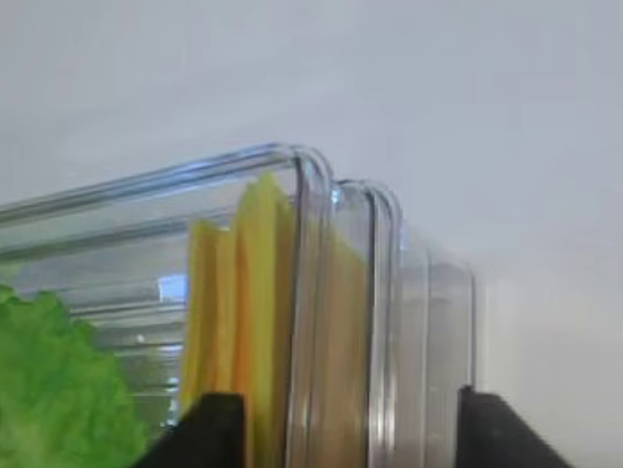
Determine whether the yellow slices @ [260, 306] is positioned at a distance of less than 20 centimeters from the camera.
yes
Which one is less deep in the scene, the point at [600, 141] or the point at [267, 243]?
the point at [267, 243]
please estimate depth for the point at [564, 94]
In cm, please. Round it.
21 centimeters
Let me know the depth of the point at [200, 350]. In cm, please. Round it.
14 centimeters
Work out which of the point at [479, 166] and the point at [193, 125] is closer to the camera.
the point at [479, 166]
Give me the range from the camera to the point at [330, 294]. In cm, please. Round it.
16 centimeters
